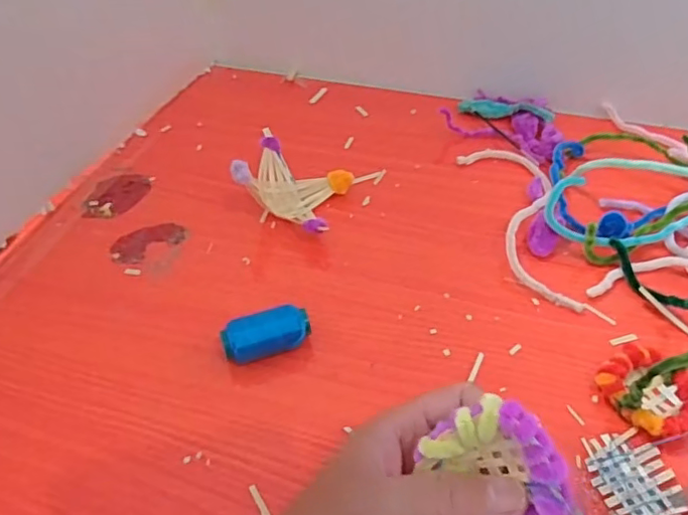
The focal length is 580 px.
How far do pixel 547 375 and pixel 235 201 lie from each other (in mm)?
279

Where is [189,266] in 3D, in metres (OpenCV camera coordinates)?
(-0.113, 0.006, 0.436)

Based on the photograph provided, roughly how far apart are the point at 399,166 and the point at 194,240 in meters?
0.187

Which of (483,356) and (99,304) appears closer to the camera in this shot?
(483,356)

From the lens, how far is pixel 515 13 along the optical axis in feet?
2.022

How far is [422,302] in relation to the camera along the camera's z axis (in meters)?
0.406

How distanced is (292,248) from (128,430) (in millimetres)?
171

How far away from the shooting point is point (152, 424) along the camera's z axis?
0.346 meters

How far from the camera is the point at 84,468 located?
12.93 inches

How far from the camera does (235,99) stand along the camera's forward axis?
1.982 ft

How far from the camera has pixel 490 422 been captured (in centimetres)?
20.6

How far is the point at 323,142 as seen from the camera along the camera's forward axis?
1.810ft

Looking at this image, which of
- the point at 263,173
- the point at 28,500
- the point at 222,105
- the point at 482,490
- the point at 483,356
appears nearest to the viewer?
the point at 482,490

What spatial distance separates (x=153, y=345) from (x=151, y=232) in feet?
0.365

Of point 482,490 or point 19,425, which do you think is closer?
point 482,490

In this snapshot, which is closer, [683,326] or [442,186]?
[683,326]

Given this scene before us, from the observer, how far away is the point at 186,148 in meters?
0.544

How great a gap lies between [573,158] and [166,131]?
378 millimetres

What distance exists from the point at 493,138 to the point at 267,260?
250 millimetres

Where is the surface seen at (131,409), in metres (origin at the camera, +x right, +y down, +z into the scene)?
(-0.125, 0.090, 0.354)

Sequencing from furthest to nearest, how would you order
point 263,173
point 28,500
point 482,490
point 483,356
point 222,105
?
point 222,105 → point 263,173 → point 483,356 → point 28,500 → point 482,490

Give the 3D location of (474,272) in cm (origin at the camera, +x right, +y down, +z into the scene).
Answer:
(9.8, 1.1, 43.0)

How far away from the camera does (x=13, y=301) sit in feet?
1.371
